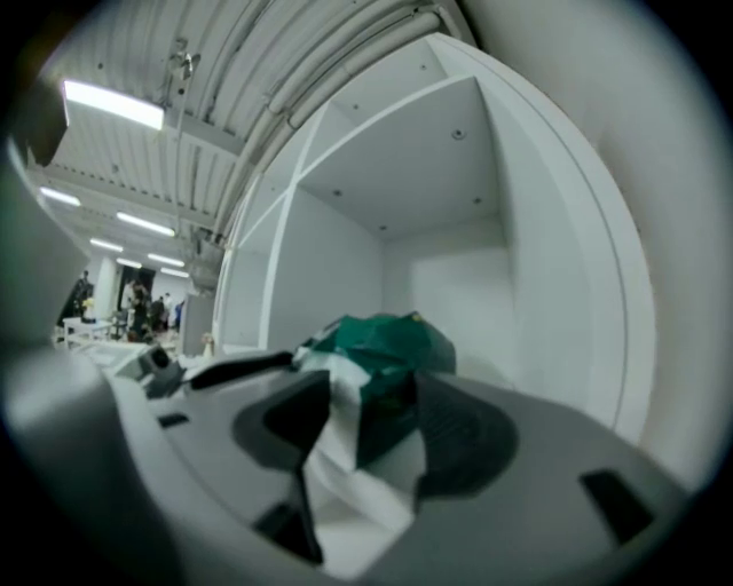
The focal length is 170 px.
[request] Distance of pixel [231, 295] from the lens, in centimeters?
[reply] I'd estimate 46.0 cm.
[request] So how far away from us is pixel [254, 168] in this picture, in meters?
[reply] 1.132 m from the camera.
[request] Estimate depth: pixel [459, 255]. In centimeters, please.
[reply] That's 29.5 cm.
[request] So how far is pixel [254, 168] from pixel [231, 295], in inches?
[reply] 53.3 in
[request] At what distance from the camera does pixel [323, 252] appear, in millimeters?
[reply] 263 mm, roughly.
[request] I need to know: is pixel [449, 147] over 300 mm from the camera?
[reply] no
